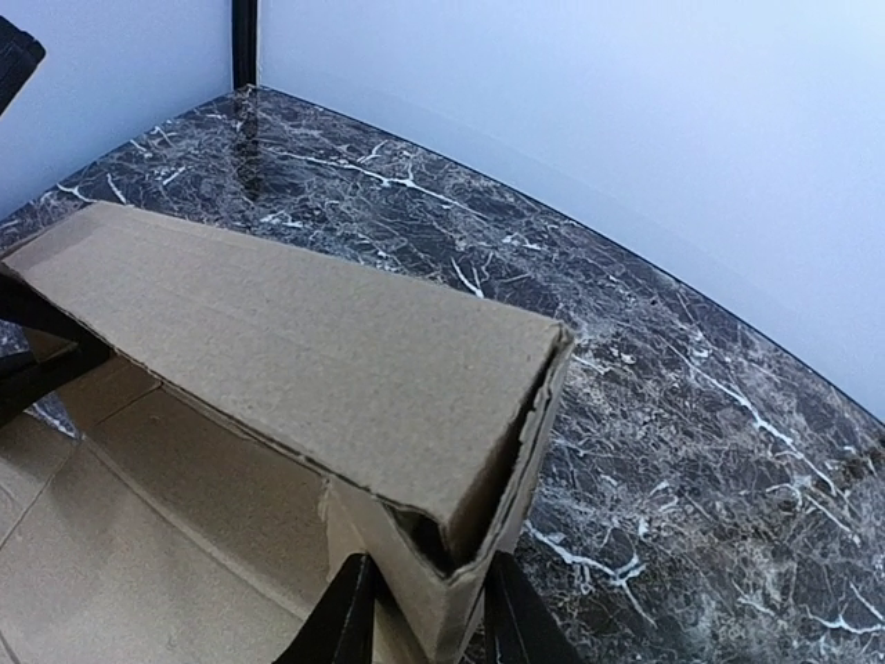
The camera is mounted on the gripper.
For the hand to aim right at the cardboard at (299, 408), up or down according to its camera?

up

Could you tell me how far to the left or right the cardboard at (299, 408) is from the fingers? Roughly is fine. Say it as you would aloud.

left: one inch

